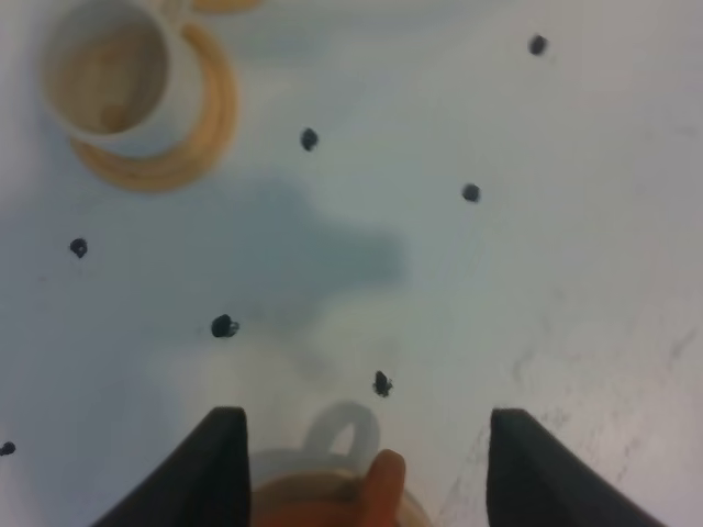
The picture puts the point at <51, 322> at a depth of 30.6 centimeters.
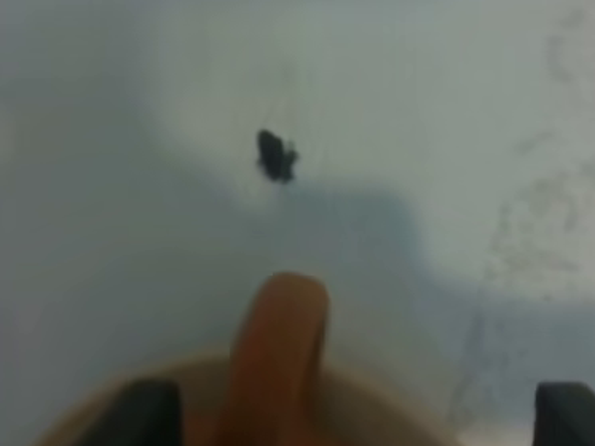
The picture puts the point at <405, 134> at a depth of 18.6 centimeters.
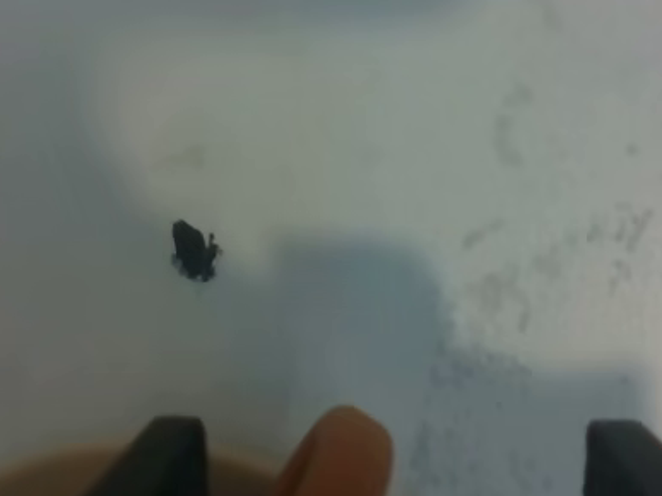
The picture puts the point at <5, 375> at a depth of 19.3 centimeters.
